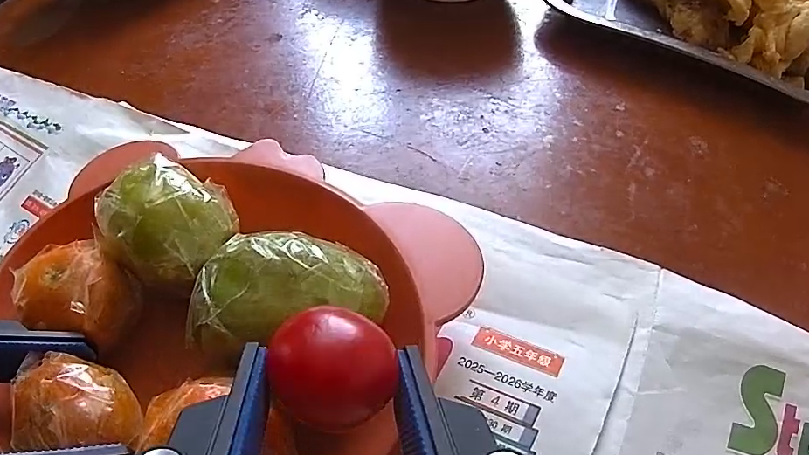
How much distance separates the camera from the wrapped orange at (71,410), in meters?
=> approx. 0.121 m
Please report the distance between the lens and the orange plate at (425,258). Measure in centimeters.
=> approx. 15.7 cm
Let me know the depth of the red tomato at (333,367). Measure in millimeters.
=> approx. 109 mm
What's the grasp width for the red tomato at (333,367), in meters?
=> approx. 0.029 m
